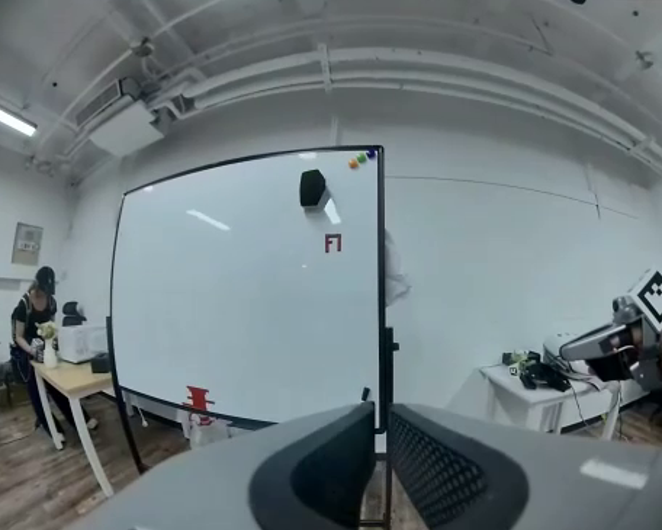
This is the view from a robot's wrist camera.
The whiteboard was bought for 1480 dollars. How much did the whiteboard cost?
The whiteboard cost 1480 dollars.
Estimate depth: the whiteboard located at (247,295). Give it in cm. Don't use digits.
Sixty-eight centimetres
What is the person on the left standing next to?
The person is standing next to a table with a light wood top.
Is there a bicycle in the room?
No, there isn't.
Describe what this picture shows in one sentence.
A wide-angle view of a white-walled room shows a large whiteboard on a stand, a person at a table on the left, and a robotic device near a white table on the right, with dark gripper fingers in the foreground.
